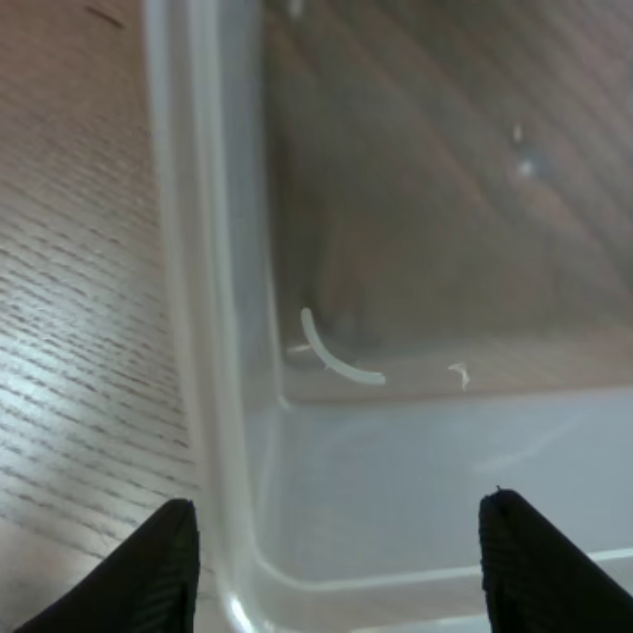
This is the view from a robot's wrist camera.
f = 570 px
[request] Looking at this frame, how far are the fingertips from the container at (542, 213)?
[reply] Approximately 6.2 in.
